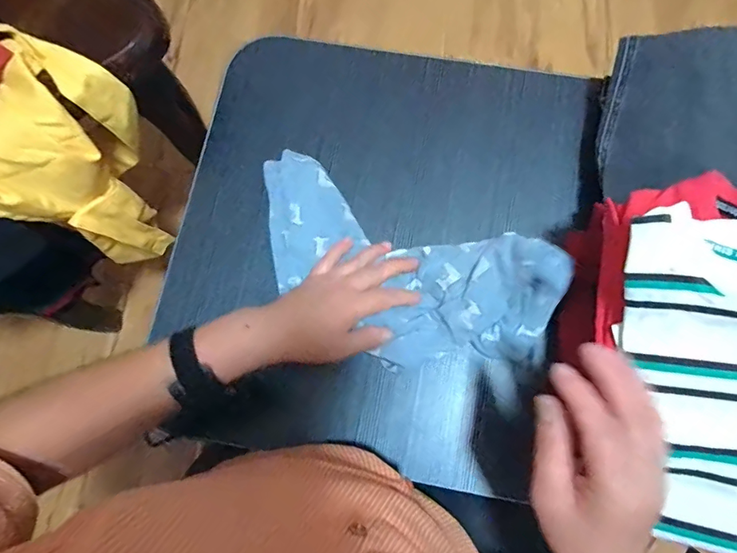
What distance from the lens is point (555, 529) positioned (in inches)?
11.26

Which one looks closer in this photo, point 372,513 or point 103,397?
point 372,513

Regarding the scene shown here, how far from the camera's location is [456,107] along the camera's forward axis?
1.740 feet

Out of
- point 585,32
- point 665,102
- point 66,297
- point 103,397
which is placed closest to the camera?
point 103,397

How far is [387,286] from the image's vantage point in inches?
18.55

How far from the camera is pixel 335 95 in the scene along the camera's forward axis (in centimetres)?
54.7

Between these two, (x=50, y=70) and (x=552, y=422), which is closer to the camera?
(x=552, y=422)

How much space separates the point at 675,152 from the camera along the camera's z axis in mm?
422

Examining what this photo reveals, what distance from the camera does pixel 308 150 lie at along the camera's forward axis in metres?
0.533

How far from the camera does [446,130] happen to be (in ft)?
1.722

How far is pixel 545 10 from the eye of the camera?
34.71 inches

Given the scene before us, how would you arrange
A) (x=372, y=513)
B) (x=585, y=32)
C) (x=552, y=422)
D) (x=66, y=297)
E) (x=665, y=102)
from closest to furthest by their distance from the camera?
(x=552, y=422)
(x=372, y=513)
(x=665, y=102)
(x=66, y=297)
(x=585, y=32)

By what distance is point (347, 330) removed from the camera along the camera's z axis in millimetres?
439

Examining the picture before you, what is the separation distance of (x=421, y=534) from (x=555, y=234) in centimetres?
32.4

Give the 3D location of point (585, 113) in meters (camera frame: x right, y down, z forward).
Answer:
(0.258, -0.193, 0.514)

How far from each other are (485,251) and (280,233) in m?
0.222

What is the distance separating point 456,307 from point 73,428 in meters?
0.338

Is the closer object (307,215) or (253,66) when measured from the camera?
(307,215)

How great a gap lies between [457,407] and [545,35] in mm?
785

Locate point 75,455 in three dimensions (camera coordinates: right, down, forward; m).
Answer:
(-0.224, 0.138, 0.365)

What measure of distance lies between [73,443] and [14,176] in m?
0.269

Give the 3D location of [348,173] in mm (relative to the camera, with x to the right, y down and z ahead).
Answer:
(-21, -119, 524)

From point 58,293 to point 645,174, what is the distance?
71.5 centimetres
